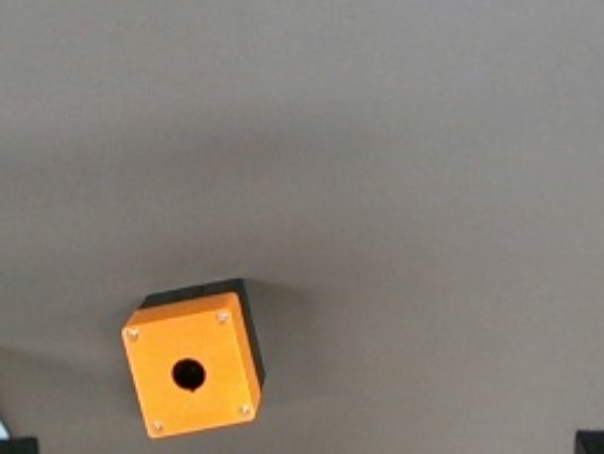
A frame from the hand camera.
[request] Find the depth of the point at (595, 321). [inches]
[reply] 24.9 in or so.
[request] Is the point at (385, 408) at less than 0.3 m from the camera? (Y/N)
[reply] N
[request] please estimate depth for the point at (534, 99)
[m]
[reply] Around 0.596 m.
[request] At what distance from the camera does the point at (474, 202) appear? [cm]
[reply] The depth is 61.8 cm.
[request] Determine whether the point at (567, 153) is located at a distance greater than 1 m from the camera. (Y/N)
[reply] N
